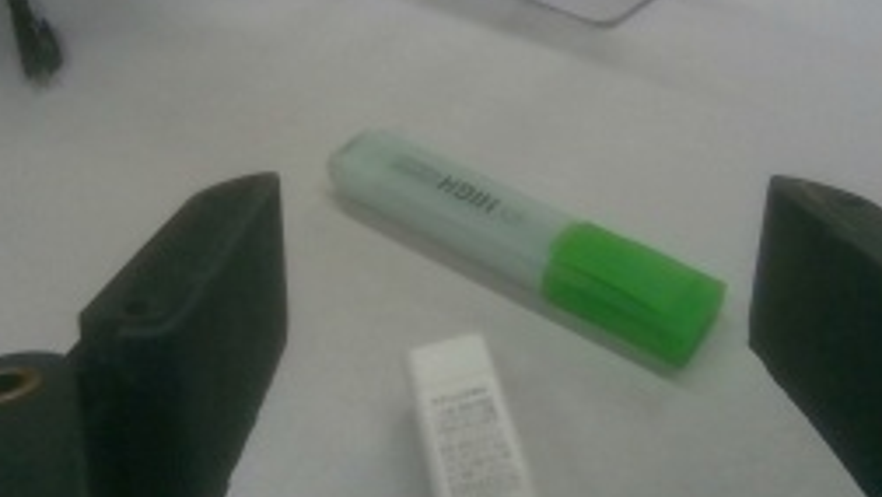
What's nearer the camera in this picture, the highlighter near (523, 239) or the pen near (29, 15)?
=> highlighter
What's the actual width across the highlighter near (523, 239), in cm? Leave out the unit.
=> 2.2
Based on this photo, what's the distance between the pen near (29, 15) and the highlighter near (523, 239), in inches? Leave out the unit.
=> 10.6
